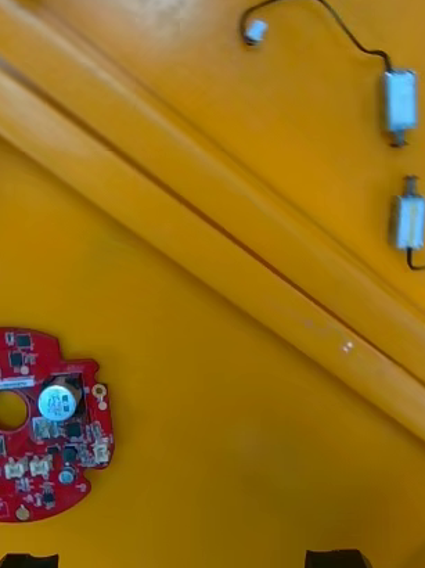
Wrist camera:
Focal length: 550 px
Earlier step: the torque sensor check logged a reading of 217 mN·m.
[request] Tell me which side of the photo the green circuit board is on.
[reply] The circuit board is on the left side, but it is red rather than green.
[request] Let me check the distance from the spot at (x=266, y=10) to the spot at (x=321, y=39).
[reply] 24 mm.
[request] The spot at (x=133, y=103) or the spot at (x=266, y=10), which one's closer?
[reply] The spot at (x=133, y=103).
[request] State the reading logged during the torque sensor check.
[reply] The torque sensor check logged a reading of 217 mN·m.
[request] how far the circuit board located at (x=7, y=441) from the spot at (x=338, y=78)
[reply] 205 mm.
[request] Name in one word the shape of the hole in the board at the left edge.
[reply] Round
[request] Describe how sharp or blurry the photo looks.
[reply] The photo looks somewhat soft and blurry, especially around the small metal parts.
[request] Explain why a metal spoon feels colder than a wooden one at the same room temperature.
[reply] Metal conducts heat away from your hand faster than wood does.
